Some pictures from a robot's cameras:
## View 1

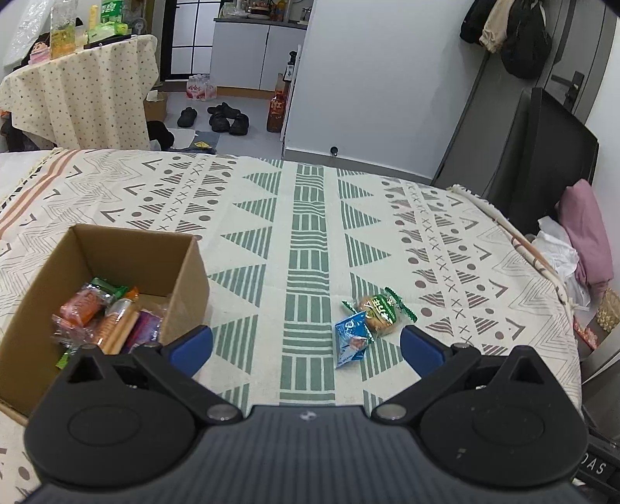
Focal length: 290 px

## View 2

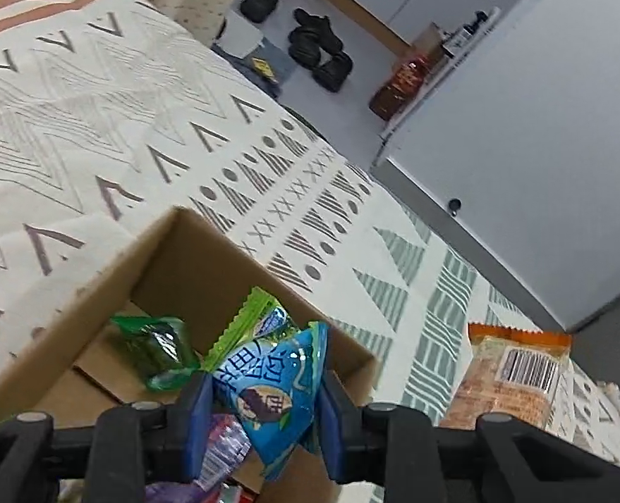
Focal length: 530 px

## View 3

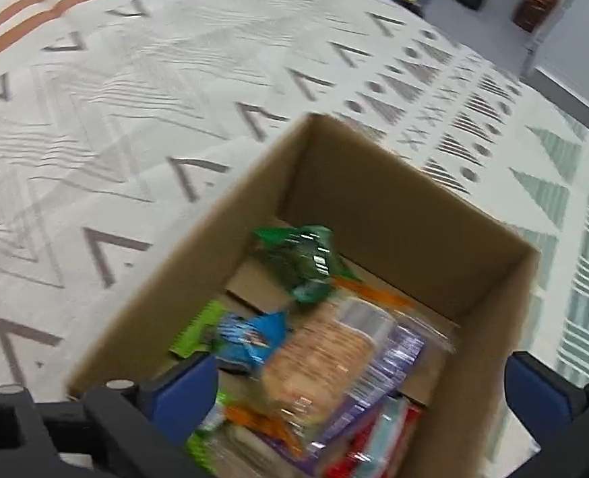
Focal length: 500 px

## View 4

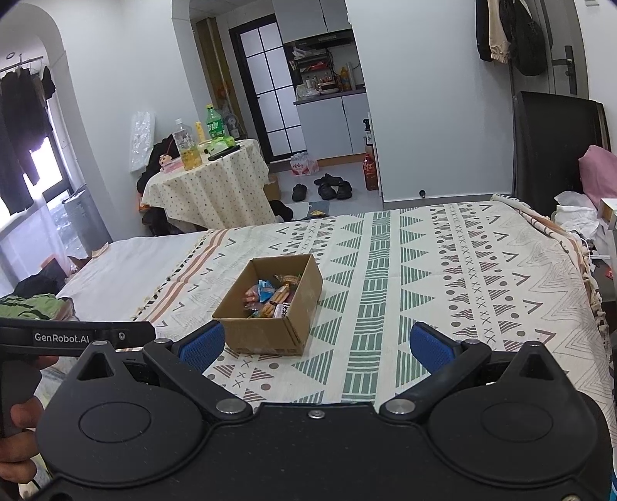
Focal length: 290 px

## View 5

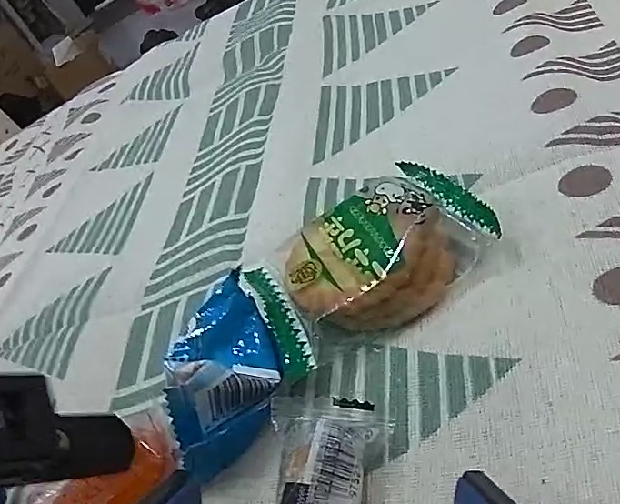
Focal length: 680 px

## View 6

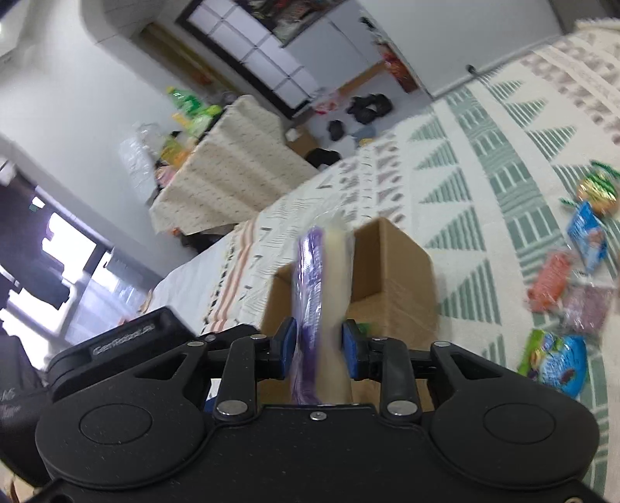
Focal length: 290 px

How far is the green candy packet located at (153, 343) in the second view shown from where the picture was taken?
29.0 cm.
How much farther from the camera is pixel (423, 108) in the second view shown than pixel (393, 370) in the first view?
127.7 cm.
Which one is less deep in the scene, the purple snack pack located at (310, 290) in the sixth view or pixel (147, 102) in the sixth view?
The purple snack pack located at (310, 290) in the sixth view.
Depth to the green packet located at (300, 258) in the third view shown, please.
28.5 cm.
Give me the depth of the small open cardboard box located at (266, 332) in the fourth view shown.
45.5 cm.
